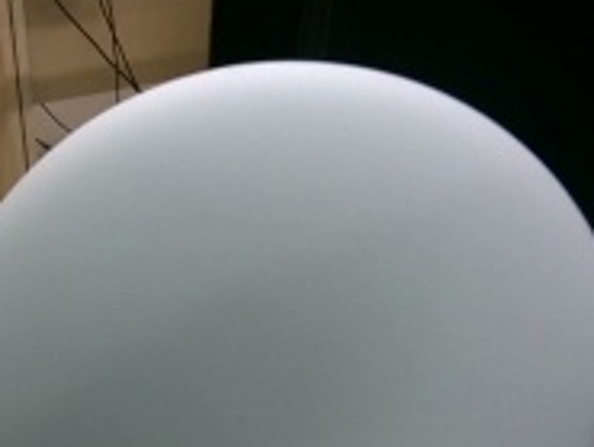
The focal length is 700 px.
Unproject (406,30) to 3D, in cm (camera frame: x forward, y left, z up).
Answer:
(130.6, -18.6, 33.7)

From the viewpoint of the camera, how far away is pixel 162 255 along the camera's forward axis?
0.07 meters

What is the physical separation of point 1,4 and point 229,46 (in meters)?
0.50

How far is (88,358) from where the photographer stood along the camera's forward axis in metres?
0.07

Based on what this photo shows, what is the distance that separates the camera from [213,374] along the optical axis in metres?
0.07

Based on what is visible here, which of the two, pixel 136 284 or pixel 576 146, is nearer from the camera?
pixel 136 284

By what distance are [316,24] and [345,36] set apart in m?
0.06

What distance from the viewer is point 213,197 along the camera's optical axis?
0.07 meters

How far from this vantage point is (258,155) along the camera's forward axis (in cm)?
7.3

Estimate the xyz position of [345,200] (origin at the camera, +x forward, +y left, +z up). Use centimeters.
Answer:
(7.2, -0.5, 0.2)

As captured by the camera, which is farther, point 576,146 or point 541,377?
point 576,146

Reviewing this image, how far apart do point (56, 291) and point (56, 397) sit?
0.42 inches

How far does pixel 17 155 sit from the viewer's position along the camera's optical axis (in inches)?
65.95

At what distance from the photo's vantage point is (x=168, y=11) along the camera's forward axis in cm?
176.4

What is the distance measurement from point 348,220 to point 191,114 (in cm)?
2.0

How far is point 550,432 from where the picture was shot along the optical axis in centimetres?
7.4

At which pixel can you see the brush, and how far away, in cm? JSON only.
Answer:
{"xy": [284, 303], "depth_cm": 6.9}
